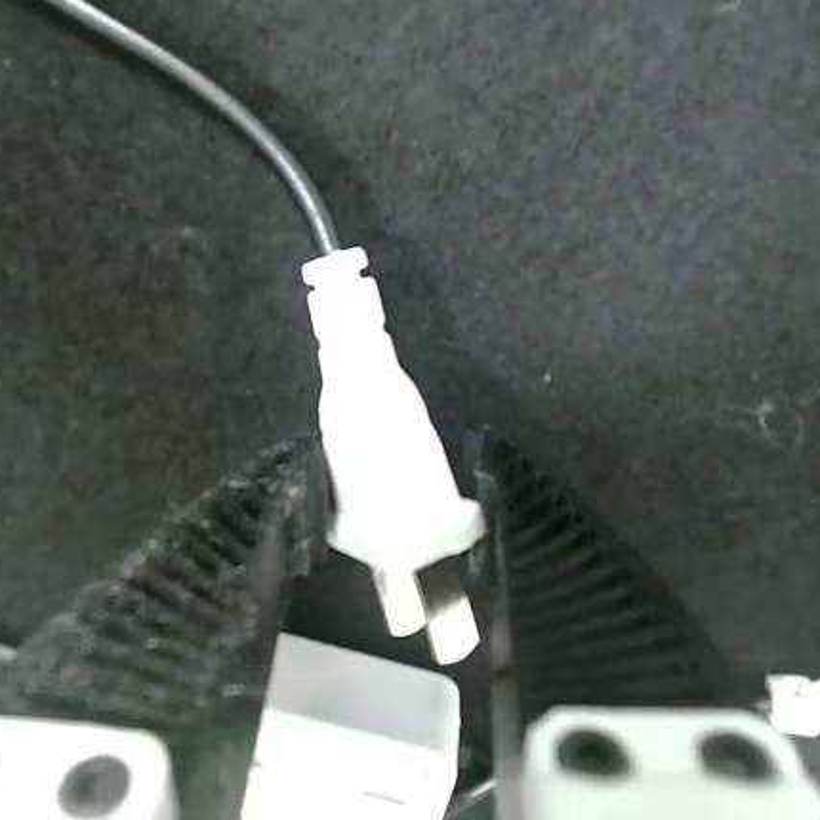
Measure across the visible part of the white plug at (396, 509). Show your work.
Actual size ≈ 5.3 cm
Endpoints: (307, 308), (462, 658)
Apparent size = √((462 − 307)² + (658 − 308)²) = 383 px
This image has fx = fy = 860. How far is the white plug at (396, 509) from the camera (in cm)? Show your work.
Distance = focal length × actual size ÷ apparent size = 860 × 5.3 ÷ 383 = 11.9 cm
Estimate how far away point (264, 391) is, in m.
0.123
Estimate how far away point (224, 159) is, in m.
0.111
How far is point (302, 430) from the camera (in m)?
0.125
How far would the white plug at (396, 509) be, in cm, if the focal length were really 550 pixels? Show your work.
Distance = focal length × actual size ÷ apparent size = 550 × 5.3 ÷ 383 = 7.6 cm
